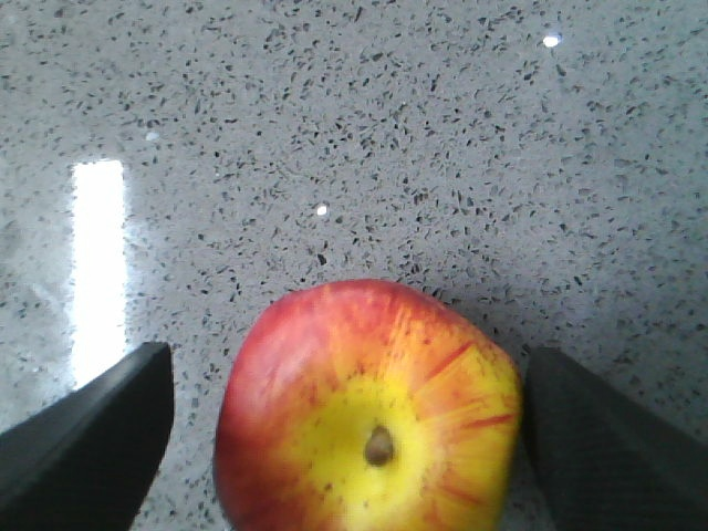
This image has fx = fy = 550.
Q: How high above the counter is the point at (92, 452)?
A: Around 0.098 meters
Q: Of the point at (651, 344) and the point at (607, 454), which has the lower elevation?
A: The point at (651, 344)
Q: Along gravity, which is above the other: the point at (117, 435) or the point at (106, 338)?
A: The point at (117, 435)
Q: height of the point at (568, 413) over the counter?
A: Around 0.086 meters
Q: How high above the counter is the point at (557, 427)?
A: Around 0.081 meters
